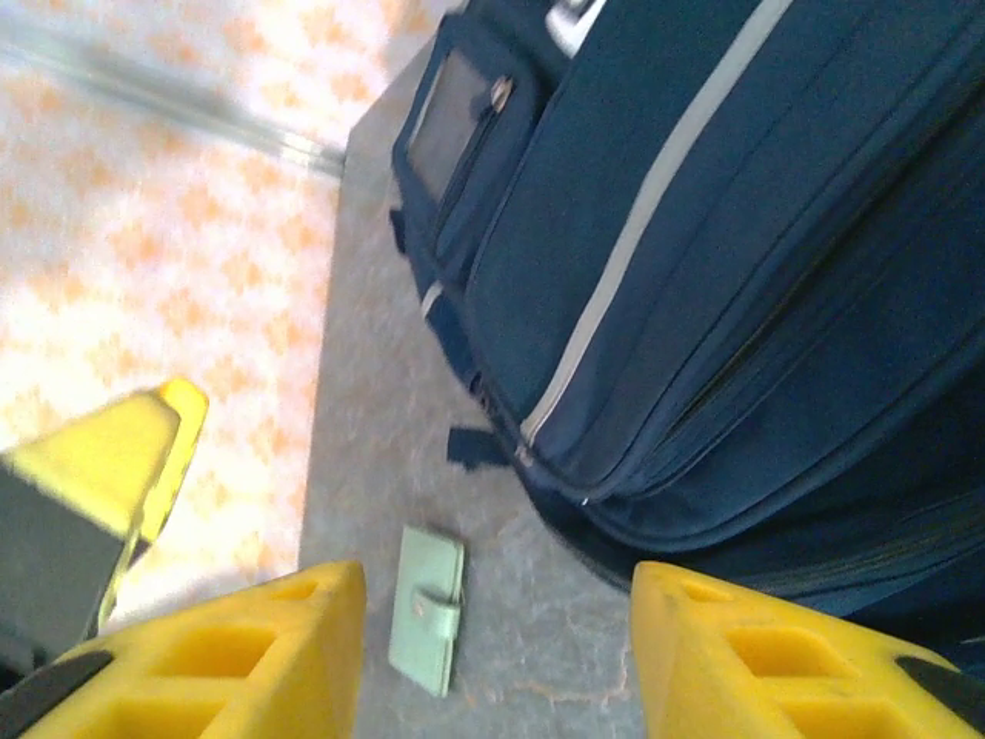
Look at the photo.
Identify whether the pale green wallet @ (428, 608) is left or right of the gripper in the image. I'm going with left.
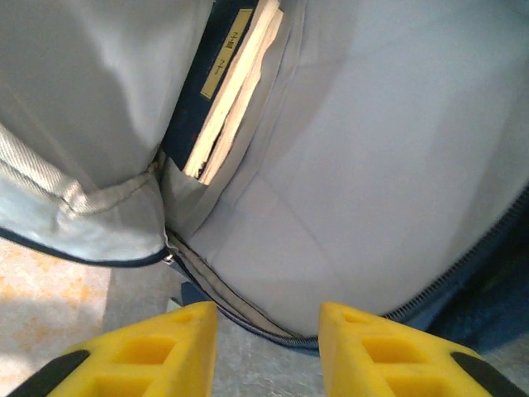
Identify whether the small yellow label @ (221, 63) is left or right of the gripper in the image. I'm going with left.
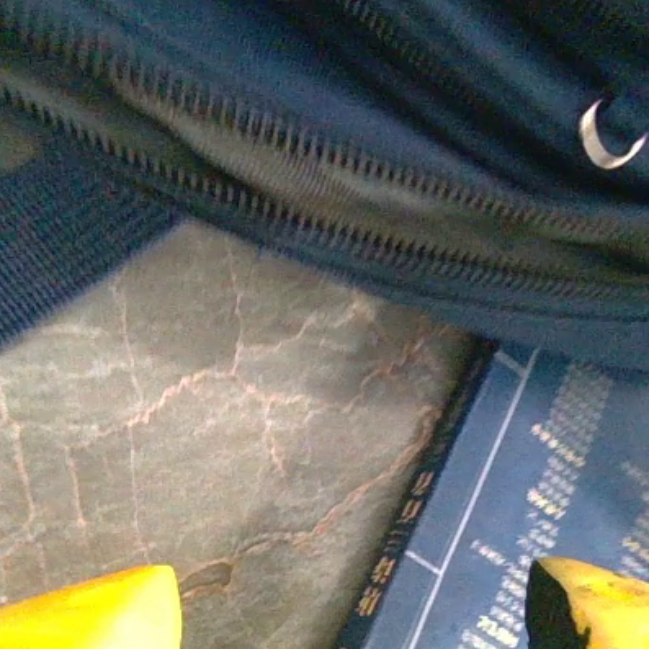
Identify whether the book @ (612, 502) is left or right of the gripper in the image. I'm going with right.
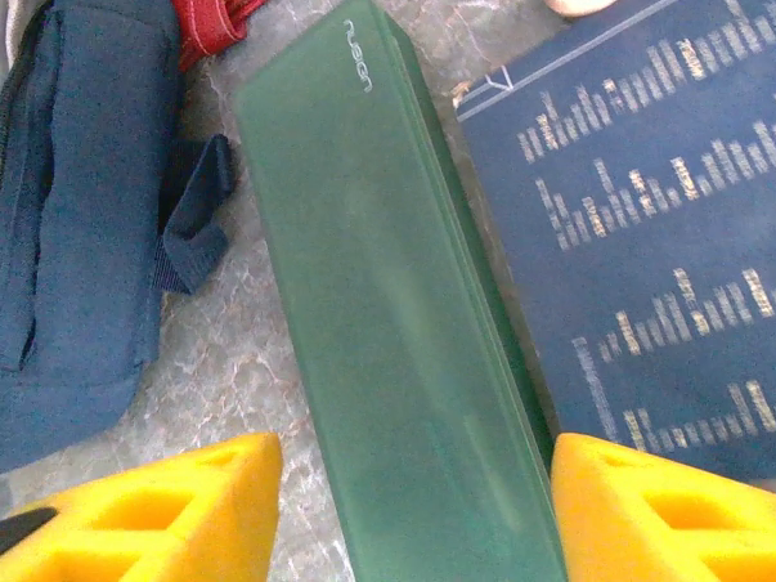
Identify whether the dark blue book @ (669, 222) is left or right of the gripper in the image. I'm going with right.
